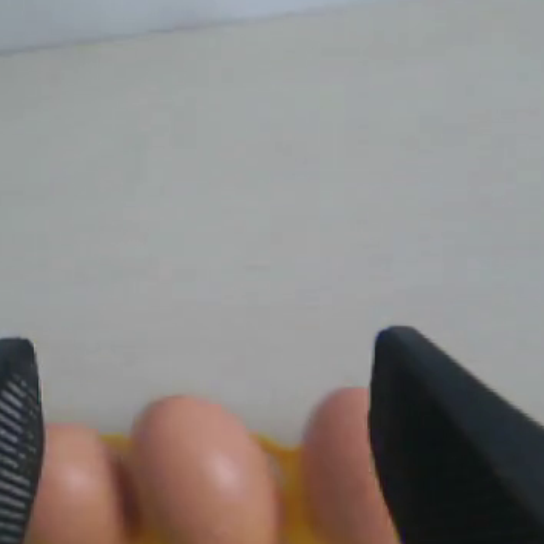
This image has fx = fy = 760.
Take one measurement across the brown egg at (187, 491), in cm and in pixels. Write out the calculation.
Actual size ≈ 4.2 cm
Opposite edges: (142, 504), (271, 468)
Apparent size = √((271 - 142)² + (504 - 468)²) = 134 px
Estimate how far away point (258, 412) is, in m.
0.298
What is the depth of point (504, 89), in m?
0.369
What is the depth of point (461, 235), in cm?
32.7
